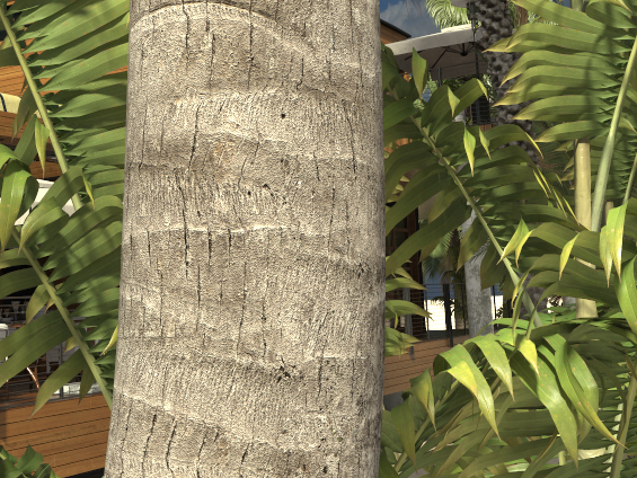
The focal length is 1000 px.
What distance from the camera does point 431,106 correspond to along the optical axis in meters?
3.00

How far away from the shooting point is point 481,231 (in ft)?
10.8

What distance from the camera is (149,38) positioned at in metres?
1.46

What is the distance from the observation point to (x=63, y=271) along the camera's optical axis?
2.82 metres

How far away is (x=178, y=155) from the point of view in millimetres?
1399

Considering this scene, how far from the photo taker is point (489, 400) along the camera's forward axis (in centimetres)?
221

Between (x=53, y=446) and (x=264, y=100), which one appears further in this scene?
(x=53, y=446)

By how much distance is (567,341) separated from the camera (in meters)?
2.29

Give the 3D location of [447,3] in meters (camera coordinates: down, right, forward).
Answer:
(-9.11, 4.98, 38.11)

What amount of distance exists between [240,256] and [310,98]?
24 cm

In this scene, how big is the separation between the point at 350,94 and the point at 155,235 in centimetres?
34

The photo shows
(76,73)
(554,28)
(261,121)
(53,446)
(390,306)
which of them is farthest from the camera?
(53,446)

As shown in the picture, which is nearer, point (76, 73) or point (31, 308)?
point (76, 73)

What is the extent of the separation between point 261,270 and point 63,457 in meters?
8.90

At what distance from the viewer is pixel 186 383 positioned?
1371 mm

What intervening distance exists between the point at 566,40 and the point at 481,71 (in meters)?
16.0

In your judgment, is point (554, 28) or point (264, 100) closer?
point (264, 100)

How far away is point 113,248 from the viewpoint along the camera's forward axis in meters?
2.76

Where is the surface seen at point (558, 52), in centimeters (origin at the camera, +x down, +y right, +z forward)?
(-61, 78, 318)

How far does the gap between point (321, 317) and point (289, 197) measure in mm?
171

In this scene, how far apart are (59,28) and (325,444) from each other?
1.88 meters

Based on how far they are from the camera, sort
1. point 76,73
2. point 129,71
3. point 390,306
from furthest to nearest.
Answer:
point 390,306 → point 76,73 → point 129,71

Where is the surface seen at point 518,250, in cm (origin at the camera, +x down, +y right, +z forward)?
(3, 42, 208)
